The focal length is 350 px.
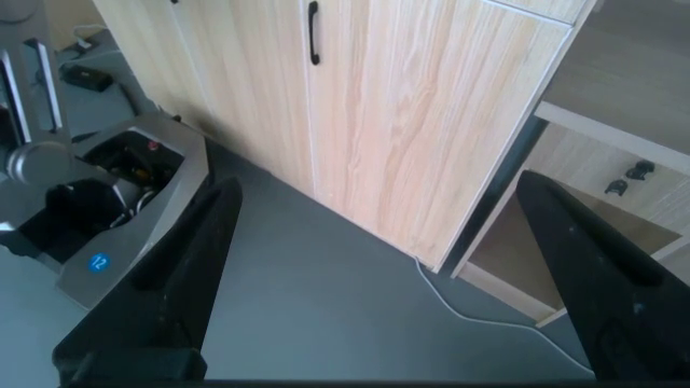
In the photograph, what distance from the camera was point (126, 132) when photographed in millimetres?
1056

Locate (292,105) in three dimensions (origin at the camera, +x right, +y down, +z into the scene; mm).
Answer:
(-136, -229, 849)

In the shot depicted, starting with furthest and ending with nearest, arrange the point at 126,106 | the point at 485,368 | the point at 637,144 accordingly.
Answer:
the point at 126,106, the point at 485,368, the point at 637,144

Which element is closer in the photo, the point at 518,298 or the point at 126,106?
the point at 518,298

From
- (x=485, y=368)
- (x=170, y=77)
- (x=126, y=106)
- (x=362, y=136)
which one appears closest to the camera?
(x=362, y=136)

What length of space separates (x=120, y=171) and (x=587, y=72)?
1.171 meters

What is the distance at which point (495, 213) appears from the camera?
79.7 centimetres

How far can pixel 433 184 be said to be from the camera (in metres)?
0.792

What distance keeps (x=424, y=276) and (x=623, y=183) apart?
642 millimetres

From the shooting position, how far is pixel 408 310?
3.413 feet

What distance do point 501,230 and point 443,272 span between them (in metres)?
0.216

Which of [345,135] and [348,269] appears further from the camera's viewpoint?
[348,269]

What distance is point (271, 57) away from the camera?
0.775 meters

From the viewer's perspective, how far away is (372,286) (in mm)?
1076

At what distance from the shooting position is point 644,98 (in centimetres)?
55.0

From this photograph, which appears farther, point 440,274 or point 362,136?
point 440,274

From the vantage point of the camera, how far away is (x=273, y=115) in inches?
36.40

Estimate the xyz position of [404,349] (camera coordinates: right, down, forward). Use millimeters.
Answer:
(151, 409, 977)

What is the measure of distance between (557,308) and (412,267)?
40.1 centimetres

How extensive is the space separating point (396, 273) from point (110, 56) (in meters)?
1.530

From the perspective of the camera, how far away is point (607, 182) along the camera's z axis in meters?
0.580

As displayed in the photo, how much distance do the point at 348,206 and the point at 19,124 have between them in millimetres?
749

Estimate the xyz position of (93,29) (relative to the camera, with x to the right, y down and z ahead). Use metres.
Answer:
(-1.174, -0.784, 1.600)
